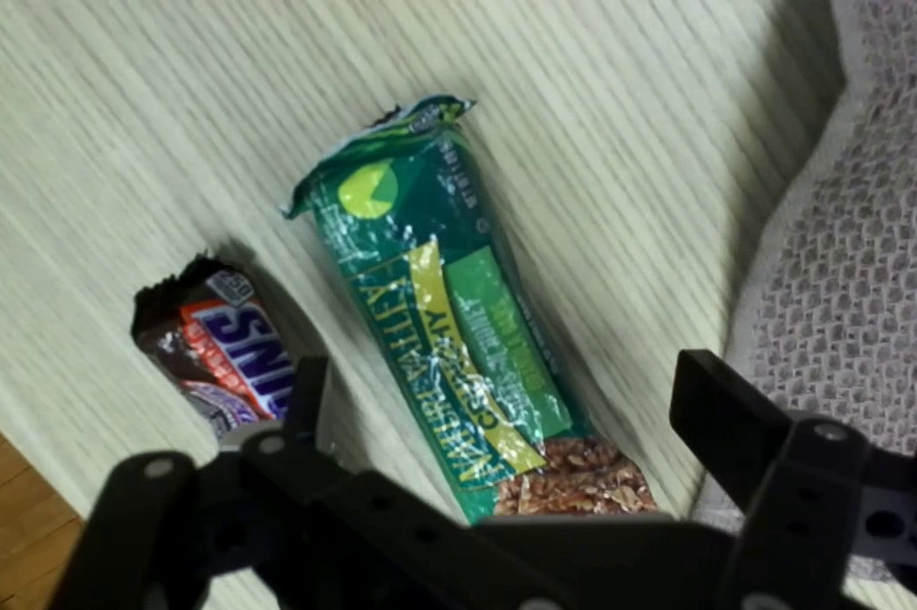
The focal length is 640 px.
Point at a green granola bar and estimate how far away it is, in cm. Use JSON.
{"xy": [442, 323], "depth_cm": 15.6}
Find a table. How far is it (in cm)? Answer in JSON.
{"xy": [81, 200], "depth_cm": 17.8}
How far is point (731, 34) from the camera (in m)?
0.156
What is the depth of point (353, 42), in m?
0.162
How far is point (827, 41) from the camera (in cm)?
15.5
